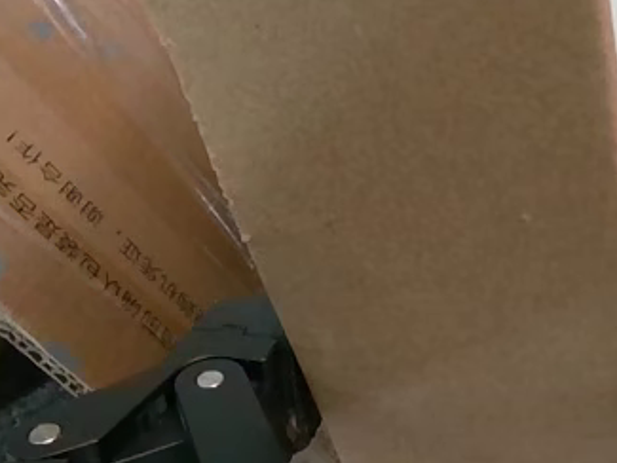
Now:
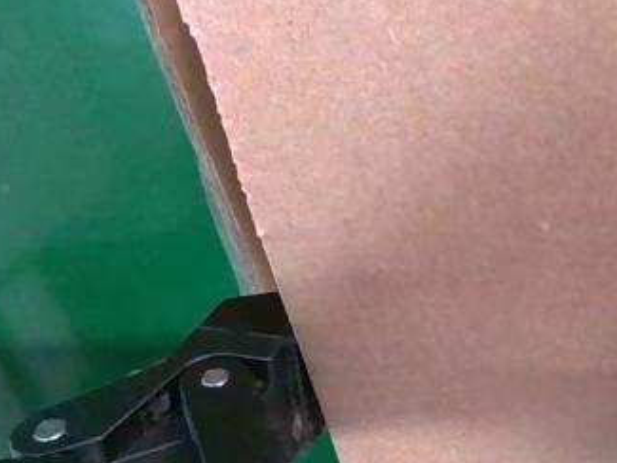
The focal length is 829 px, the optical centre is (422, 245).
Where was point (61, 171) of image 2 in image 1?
out of view
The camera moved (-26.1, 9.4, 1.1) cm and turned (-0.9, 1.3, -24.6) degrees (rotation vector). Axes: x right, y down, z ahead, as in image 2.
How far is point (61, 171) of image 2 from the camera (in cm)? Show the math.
Match in image 1: out of view, so can't triangulate
Estimated depth ≈ 137.2 cm
